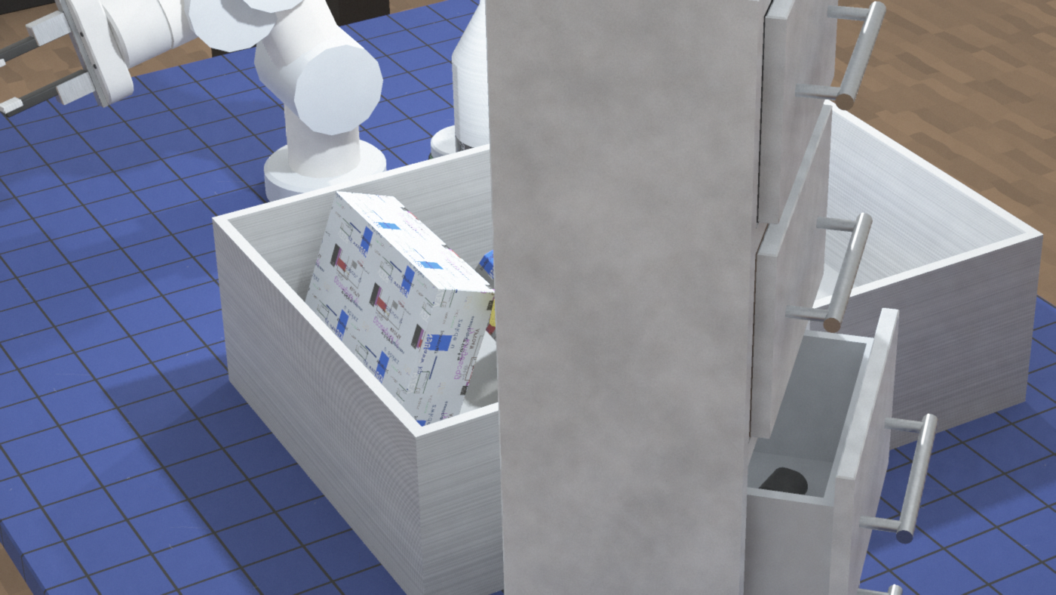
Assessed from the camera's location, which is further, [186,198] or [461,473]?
[186,198]

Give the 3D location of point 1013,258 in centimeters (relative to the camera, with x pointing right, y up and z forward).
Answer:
(41.4, 3.3, 190.9)

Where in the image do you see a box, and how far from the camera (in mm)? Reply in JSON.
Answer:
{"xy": [400, 303], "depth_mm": 1886}

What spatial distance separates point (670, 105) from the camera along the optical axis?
1262mm

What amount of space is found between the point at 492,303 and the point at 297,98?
46.9cm

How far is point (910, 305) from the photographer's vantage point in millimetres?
1871

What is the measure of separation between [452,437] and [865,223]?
1.252 feet

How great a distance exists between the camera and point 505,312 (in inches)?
53.63

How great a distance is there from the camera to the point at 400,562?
1773 mm

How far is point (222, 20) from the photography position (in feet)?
7.186

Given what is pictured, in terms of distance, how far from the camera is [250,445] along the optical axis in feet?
6.448

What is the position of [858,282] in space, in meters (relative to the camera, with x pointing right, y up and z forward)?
(0.321, 0.015, 2.171)

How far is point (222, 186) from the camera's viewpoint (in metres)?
2.391

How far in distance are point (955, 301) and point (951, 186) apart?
0.143 metres

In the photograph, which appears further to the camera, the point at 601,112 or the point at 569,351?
the point at 569,351

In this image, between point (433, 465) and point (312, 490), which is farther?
point (312, 490)

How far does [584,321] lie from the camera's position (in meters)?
1.350

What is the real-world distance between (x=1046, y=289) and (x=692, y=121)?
2420 mm
